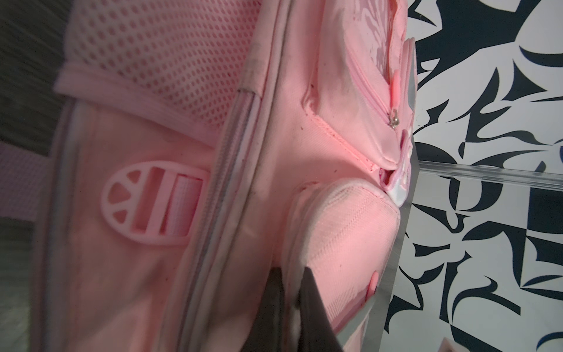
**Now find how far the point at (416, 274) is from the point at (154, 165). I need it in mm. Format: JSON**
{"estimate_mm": 867}

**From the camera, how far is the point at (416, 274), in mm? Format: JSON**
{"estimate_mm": 690}

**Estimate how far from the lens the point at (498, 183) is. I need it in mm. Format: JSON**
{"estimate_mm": 668}

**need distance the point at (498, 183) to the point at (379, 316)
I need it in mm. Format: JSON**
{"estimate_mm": 579}

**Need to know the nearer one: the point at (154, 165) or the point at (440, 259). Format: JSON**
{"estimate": "point at (154, 165)"}

